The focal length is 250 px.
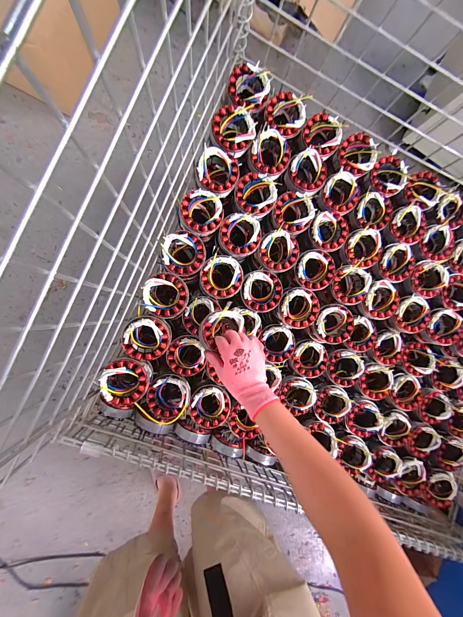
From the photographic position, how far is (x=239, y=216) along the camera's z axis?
50.5 centimetres

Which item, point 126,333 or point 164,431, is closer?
point 126,333

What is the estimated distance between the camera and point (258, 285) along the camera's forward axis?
609mm

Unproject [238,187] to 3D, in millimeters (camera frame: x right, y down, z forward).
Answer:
(15, -248, 514)

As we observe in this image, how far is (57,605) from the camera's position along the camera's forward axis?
0.878 meters

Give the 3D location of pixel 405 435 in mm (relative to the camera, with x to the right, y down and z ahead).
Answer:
(424, 310, 613)

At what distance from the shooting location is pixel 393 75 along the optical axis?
42.9 cm

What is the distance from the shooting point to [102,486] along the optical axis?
0.901m

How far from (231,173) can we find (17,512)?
1.262 metres

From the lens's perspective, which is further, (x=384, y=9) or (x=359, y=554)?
(x=384, y=9)

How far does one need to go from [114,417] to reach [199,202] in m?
0.489

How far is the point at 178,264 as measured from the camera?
50.3cm

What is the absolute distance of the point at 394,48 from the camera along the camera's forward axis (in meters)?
0.397

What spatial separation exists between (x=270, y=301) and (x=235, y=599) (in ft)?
1.791

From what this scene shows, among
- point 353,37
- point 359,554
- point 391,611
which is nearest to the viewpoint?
point 391,611

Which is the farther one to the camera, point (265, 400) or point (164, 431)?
point (164, 431)

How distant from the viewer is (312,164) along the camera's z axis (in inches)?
21.52

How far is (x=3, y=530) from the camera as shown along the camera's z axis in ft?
2.767

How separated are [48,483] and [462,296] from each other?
1.382 metres

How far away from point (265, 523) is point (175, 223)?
783 mm

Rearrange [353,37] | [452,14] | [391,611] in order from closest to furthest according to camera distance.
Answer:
[391,611], [452,14], [353,37]

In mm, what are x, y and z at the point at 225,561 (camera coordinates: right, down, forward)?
(-11, 506, 502)

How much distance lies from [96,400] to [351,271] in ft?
1.999
